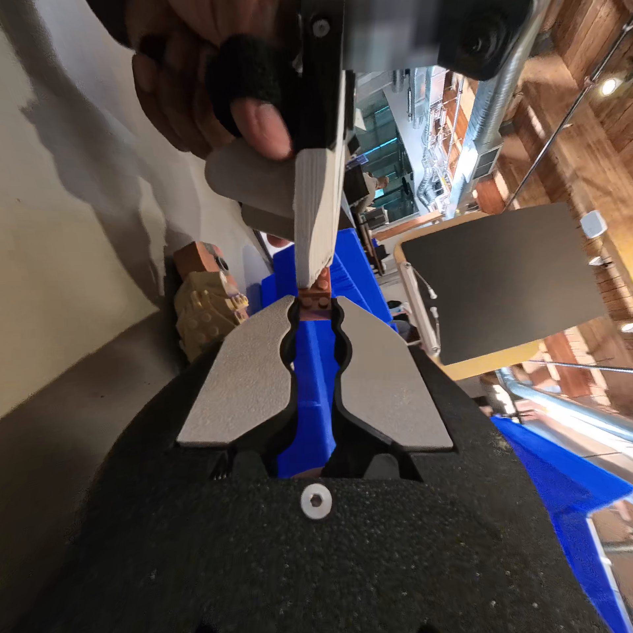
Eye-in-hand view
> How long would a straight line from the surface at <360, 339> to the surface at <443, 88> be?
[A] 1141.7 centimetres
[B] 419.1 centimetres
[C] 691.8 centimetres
[C]
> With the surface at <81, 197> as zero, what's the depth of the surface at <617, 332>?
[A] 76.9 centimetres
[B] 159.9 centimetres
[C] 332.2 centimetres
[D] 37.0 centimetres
[C]
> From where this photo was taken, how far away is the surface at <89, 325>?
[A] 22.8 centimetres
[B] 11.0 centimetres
[B]
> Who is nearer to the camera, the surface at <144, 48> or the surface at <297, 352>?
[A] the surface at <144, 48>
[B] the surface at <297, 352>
[A]
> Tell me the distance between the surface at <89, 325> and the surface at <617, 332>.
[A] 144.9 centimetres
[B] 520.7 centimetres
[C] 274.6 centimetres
[B]
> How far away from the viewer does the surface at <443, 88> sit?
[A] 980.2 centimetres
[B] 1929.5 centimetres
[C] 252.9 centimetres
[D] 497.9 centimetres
[D]
